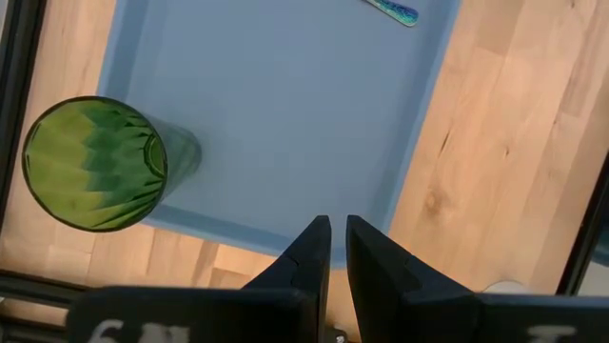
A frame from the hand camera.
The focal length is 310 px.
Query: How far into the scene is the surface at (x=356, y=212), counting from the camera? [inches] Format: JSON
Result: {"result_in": 15.6}
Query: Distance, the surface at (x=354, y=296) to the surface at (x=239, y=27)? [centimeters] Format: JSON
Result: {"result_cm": 36.1}
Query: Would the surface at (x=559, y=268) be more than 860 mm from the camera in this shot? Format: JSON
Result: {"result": false}
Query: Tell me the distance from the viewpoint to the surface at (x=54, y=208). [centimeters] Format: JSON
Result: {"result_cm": 20.4}
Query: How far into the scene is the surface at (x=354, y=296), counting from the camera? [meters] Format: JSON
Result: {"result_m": 0.092}
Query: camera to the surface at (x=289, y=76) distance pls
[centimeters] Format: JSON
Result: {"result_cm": 37.7}
